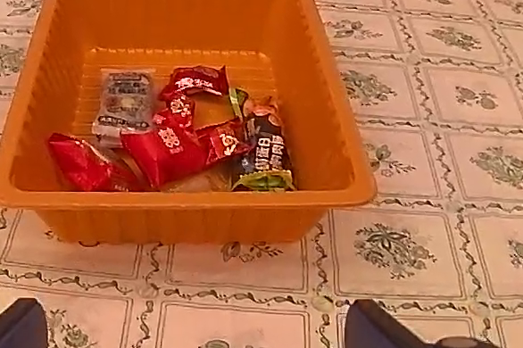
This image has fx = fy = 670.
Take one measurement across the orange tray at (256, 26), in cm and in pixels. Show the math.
Physical size ≈ 21.3 cm
Edges: (11, 106), (348, 106)
Size in pixels = 348 - 11 = 337 px
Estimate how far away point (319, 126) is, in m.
0.436
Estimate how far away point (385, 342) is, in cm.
11.5
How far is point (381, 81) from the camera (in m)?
0.549
